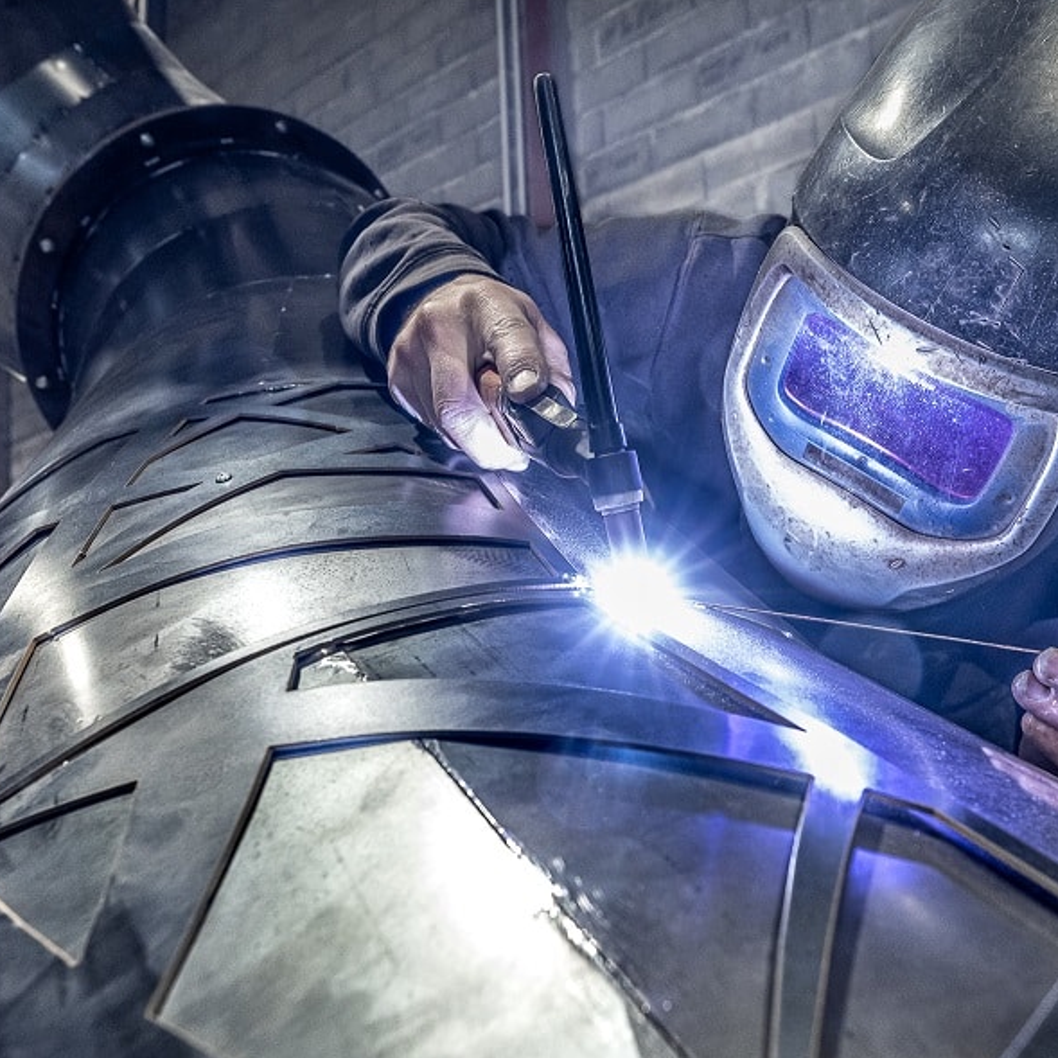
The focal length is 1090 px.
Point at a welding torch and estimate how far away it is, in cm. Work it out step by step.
Position in the image: (588, 354)
Endpoints: (543, 72), (611, 548)
Apparent size = sqrt((611 - 543)^2 + (548 - 72)^2) = 481 px
Actual size: about 21.1 cm
Distance = focal length * actual size / apparent size = 1090 * 21.1 / 481 = 47.8 cm
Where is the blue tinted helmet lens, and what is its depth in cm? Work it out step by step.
Position in the image: (893, 410)
Endpoints: (789, 351), (997, 469)
Apparent size = sqrt((997 - 789)^2 + (469 - 351)^2) = 239 px
Actual size: about 10.5 cm
Distance = focal length * actual size / apparent size = 1090 * 10.5 / 239 = 47.9 cm
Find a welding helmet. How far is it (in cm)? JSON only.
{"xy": [1013, 275], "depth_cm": 45.5}
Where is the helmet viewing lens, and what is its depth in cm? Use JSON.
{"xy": [911, 408], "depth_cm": 47.2}
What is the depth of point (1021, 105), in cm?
45.7
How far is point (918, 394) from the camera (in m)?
0.469
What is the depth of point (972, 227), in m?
0.458
